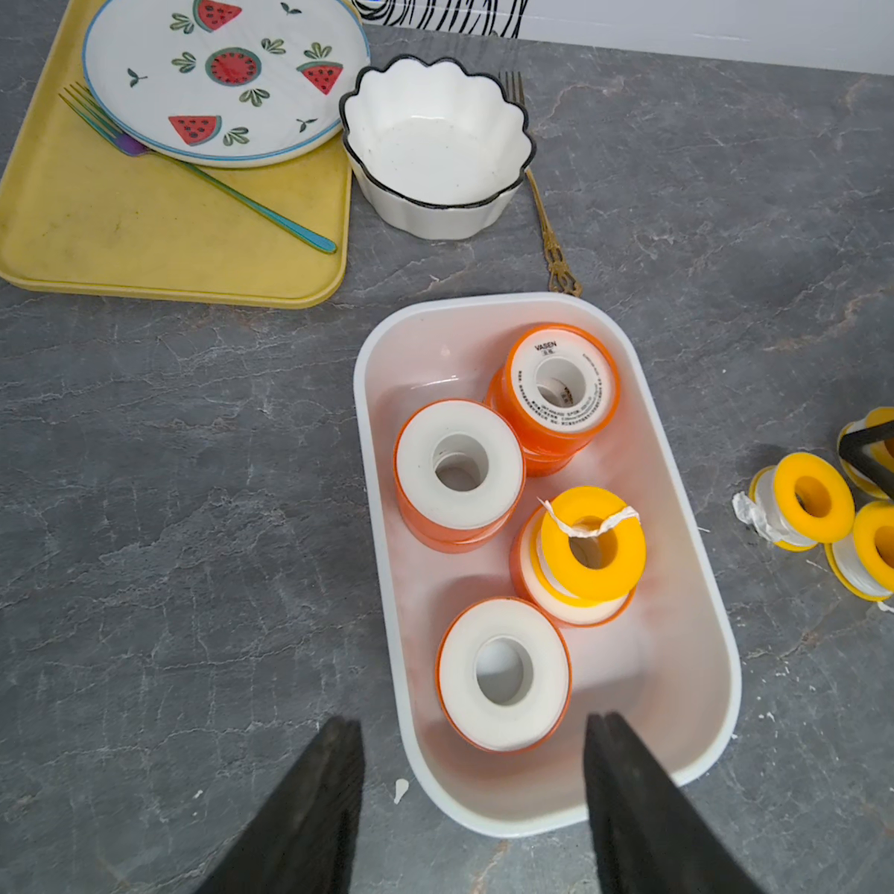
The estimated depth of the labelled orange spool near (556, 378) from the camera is 305 mm.
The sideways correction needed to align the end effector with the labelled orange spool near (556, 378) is 51 mm to the right.
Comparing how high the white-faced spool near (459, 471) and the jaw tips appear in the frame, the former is higher.
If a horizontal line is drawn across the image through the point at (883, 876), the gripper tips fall above it.
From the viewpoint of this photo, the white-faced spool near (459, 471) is 289 mm away.
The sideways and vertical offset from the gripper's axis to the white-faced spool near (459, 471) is 7 mm to the left and 52 mm down.
